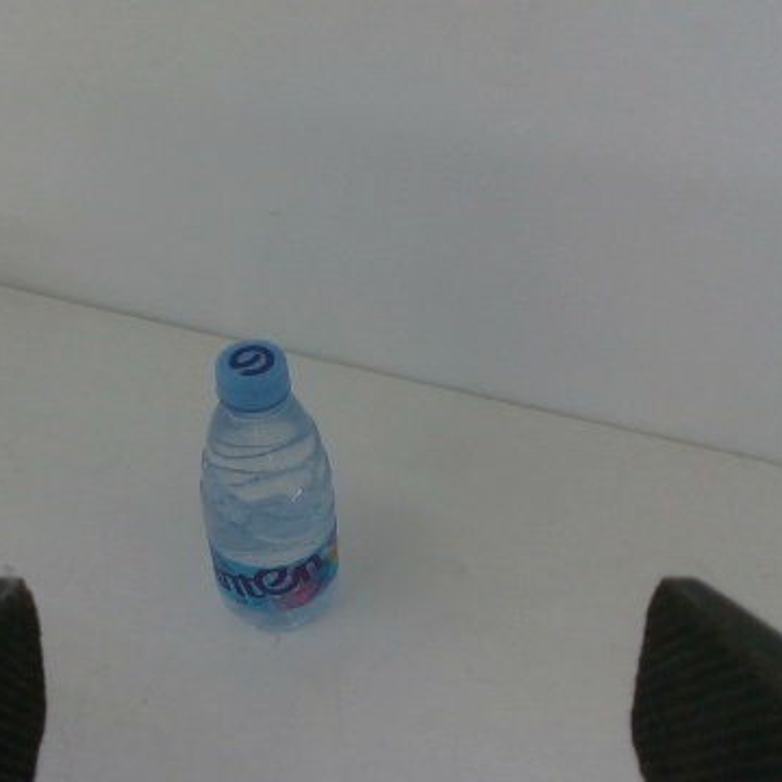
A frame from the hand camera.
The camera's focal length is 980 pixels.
Ignoring sideways offset, the round blue cap at (x=250, y=368) is ahead of the fingertips along the approach axis by 11.4 inches.
Ignoring sideways offset, the bottle at (x=266, y=465) is ahead of the fingertips along the approach axis by 11.6 inches.
Relative to the gripper, the bottle at (x=266, y=465) is on the left.
To line the gripper up with the round blue cap at (x=250, y=368), it needs to move 0.9 inches to the left.
